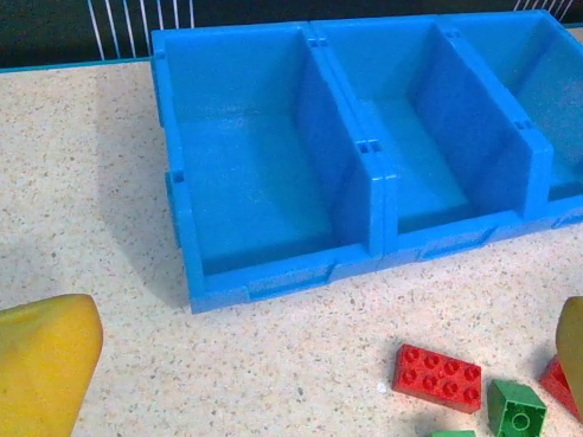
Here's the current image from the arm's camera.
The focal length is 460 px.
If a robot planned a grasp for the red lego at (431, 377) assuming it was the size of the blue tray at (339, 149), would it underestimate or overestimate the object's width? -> overestimate
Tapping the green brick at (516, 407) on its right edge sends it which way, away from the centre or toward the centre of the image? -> toward the centre
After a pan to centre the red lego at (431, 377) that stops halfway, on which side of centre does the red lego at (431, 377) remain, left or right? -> right
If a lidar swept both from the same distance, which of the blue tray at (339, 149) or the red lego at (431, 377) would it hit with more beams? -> the blue tray
